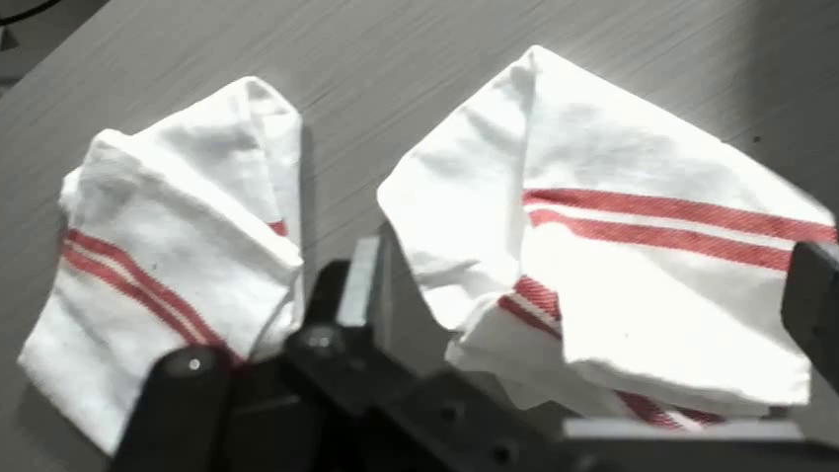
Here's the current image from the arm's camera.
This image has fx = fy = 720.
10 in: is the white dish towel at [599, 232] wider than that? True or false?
False
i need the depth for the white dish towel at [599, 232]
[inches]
About 13.7 in
